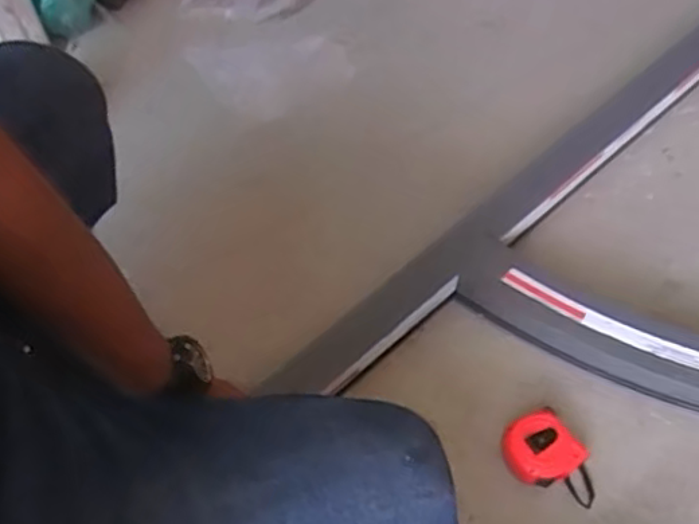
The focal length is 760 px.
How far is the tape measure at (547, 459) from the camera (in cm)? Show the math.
Opposite edges: (513, 421), (591, 508)
Actual size ≈ 12.3 cm
Size in pixels = √((591 - 513)² + (508 - 421)²) = 117 px
Depth = focal length · actual size / size in pixels = 760 · 12.3 / 117 = 79.9 cm
